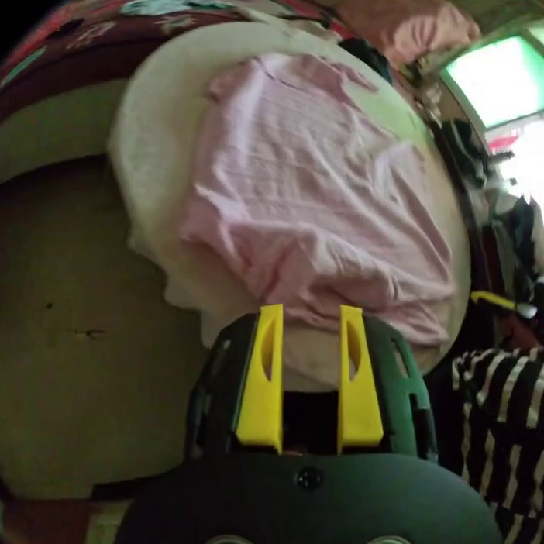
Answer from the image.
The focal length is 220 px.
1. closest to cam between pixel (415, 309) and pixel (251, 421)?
pixel (251, 421)
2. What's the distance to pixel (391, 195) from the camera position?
~37.5 centimeters
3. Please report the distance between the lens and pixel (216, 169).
~23.7 centimeters
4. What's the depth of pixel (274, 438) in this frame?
~5.4 centimeters
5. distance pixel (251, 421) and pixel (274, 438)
~1.0 centimeters
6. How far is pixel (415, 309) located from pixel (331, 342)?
~22.9 centimeters
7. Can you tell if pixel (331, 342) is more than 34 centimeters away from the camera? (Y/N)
N
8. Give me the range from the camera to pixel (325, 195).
~28.8 centimeters
